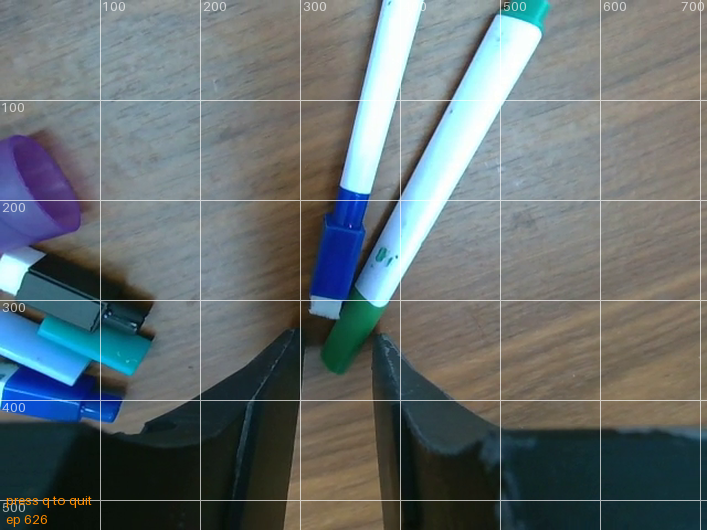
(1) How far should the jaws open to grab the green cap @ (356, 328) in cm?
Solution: about 1.1 cm
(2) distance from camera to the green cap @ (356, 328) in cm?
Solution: about 14.0 cm
